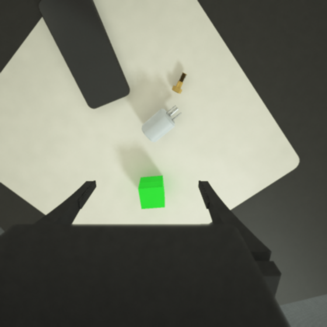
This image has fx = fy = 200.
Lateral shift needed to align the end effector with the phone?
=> 91 mm left.
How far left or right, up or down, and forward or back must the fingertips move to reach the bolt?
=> 35 mm right, 68 mm up and 180 mm forward.
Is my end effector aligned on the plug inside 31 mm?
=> Yes.
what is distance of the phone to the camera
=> About 269 mm.
